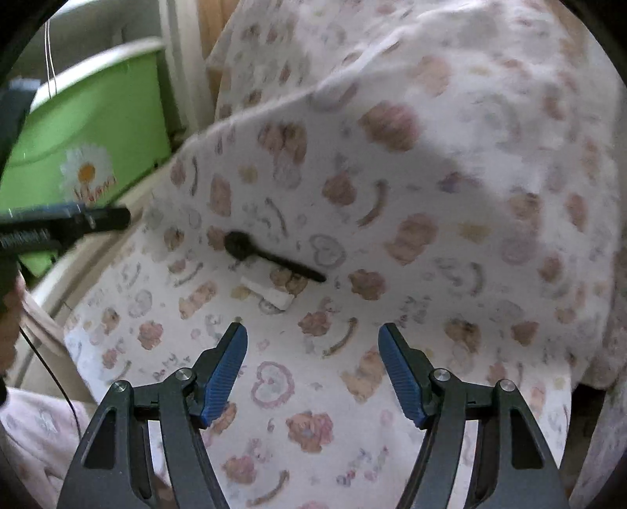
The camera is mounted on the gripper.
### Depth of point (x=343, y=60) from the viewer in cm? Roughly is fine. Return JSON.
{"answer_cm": 17}

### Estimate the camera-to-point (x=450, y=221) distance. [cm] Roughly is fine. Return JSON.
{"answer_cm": 13}

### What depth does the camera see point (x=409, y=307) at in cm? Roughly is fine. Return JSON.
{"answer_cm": 19}

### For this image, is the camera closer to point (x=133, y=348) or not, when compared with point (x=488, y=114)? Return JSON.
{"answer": false}

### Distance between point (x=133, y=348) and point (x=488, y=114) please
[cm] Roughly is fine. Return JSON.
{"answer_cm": 35}

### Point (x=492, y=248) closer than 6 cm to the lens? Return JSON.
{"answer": false}

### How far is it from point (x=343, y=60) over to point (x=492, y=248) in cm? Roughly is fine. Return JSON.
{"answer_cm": 21}

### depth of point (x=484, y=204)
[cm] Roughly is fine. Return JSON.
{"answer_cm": 11}

